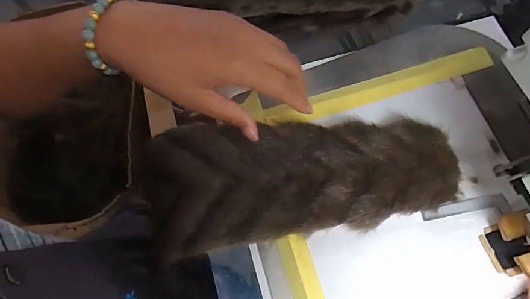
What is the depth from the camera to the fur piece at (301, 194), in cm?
30.6
